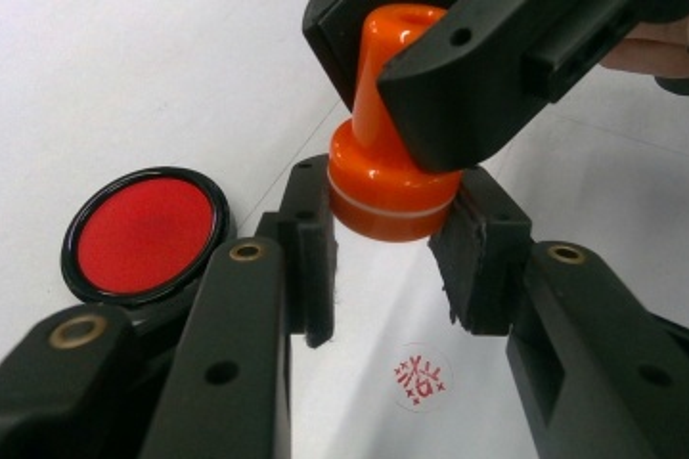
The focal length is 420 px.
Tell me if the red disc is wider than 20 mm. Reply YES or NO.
YES

